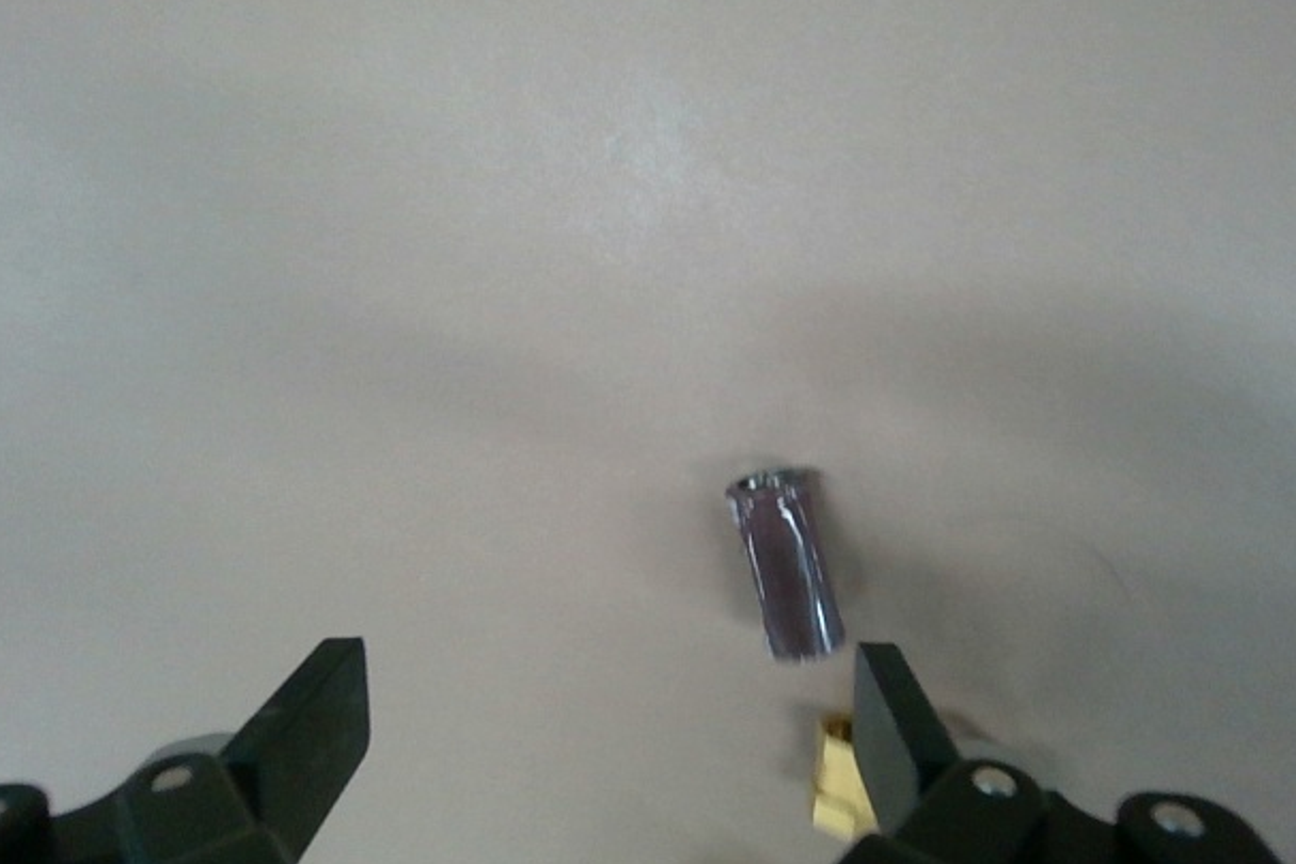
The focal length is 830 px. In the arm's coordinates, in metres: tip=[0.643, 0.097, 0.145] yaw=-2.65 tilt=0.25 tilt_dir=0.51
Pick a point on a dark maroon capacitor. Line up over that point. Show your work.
Dark maroon capacitor: at (771, 502)
Spot straight below the gripper: (731, 505)
Gap right in the image ~ 0.018 m
Gap up in the image ~ 0.008 m
Image right, in the arm's axes = (cos(yaw), sin(yaw)) = (cos(-2.65), sin(-2.65)) = (-0.882, -0.472)
Image up, in the arm's axes = (-sin(yaw), cos(yaw)) = (0.472, -0.882)
Move = gap right * image right + gap up * image up = 0.018 * (-0.882, -0.472) + 0.008 * (0.472, -0.882) = (-0.012, -0.016) m
Goal = tip + move = (0.643, 0.097) + (-0.012, -0.016) = (0.631, 0.081) m
Length of the move = sqrt((-0.012)**2 + (-0.016)**2) = 0.02000 m
Lined up before moving (within 0.02 m)? 0.02000 >= 0.02, so no
